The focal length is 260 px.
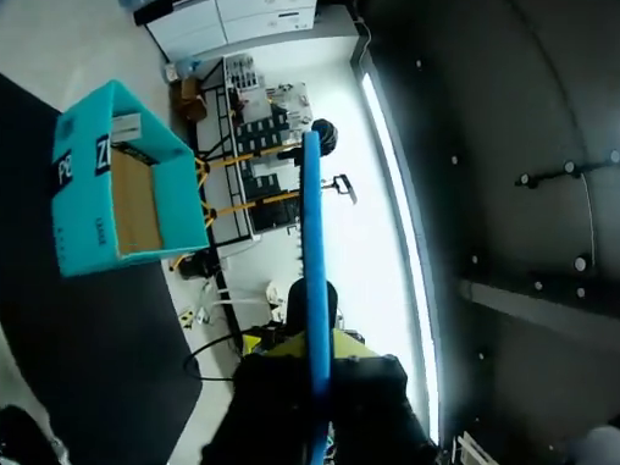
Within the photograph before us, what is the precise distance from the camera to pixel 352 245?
3.150m

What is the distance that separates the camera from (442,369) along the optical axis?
3023 mm

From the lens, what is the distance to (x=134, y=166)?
555mm

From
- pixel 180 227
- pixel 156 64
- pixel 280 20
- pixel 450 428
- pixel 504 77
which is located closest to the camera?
pixel 180 227

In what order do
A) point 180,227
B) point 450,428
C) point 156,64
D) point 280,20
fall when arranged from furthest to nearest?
point 450,428
point 280,20
point 156,64
point 180,227

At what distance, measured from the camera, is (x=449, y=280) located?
3.043 m

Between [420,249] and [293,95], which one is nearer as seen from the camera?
[420,249]

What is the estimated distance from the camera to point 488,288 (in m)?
2.325

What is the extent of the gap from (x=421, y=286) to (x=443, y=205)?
3.595 ft

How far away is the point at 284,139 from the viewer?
282.2cm

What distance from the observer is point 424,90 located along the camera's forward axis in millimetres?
3032

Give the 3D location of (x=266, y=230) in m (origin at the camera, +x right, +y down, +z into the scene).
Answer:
(-0.470, -0.028, 2.773)

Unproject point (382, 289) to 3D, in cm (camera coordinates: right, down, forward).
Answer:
(93.8, 74.1, 318.1)

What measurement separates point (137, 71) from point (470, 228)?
422.0cm

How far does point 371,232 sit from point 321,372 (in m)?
3.204

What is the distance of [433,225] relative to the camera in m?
3.058

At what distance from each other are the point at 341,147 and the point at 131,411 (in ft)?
10.934

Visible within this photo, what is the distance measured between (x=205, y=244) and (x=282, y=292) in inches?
99.25

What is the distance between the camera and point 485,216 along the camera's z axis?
2.626 meters

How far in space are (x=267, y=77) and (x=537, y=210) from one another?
3.779 m

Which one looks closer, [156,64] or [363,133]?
[156,64]

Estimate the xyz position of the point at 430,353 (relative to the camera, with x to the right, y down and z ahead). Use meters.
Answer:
(1.641, 1.656, 2.971)
